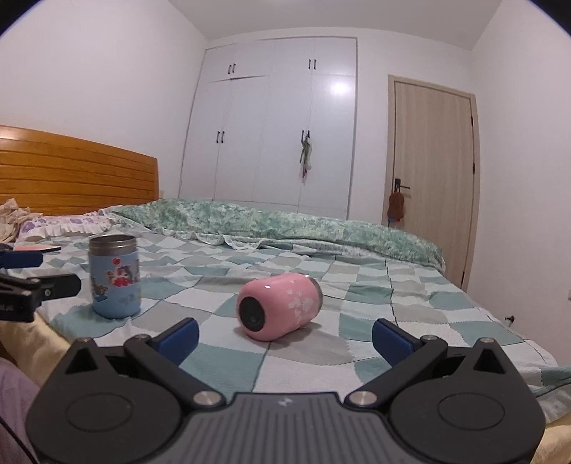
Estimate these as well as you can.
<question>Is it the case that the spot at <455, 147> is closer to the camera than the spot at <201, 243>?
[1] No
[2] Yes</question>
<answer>1</answer>
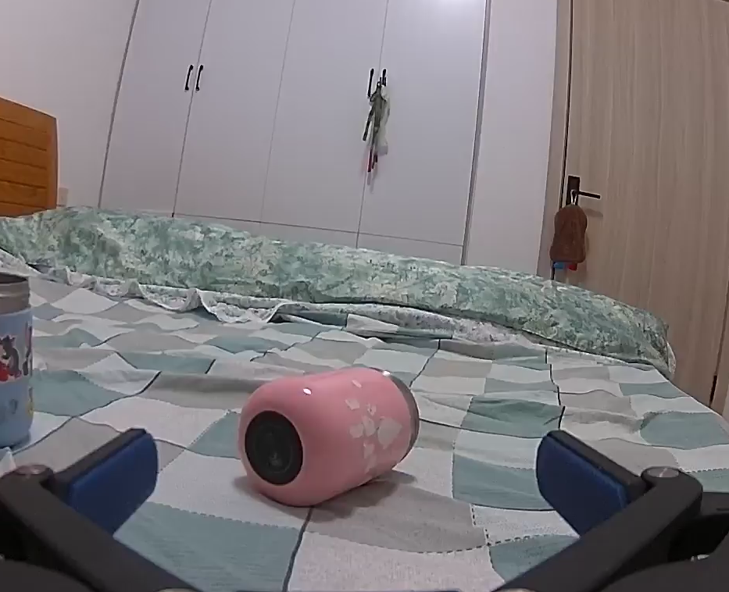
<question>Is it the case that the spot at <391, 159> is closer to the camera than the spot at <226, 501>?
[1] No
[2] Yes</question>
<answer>1</answer>
